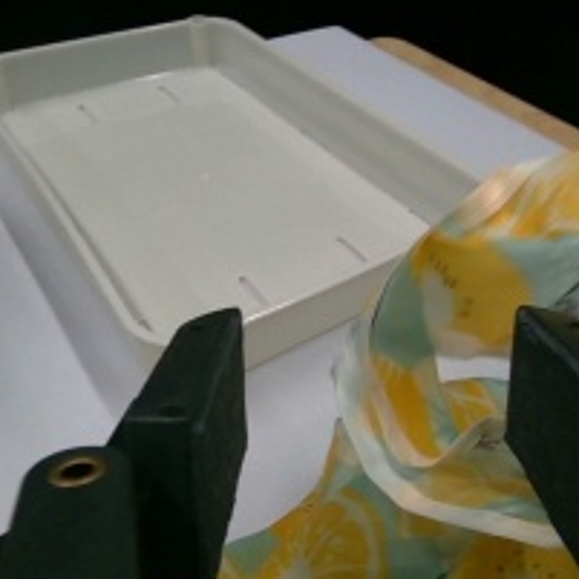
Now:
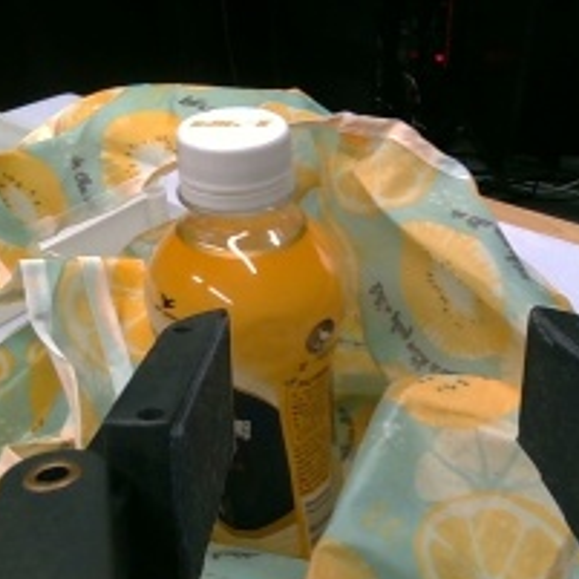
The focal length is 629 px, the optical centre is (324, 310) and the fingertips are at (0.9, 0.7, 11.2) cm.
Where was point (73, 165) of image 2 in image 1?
[569, 291]
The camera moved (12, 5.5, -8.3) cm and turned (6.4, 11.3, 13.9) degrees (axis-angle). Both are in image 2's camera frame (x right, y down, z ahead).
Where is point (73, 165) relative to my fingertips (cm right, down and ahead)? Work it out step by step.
In image 1: (569, 291)
Lens distortion: small
Without the rotation = (569, 291) rotated by (-6.4, -11.3, -13.9) degrees = (433, 319)
Disparity in x = 433 - 73 = 360 px
Pixels from centre = 433 - 324 = 109 px
Depth = (focal length × move right - pixels from centre × move ahead) / disparity = (629 × 12 - 109 × (-8.3)) / 360 = (7548 - (-904.7)) / 360 = 8452.7 / 360 = 23.5 cm
Right of the camera = (x - centre x) × depth / focal length = (73 - 324) × 23.5 / 629 = -9.4 cm
Down from the camera = (y - centre y) × depth / focal length = (165 - 310) × 23.5 / 629 = -5.4 cm
From the fingertips = (right, down, depth) - fingertips = (-9.4, -5.4, 23.5) - (0.9, 0.7, 11.2) = (-10.3, -6.1, 12.3) cm
If I closed now, would that point be between the fingertips? no
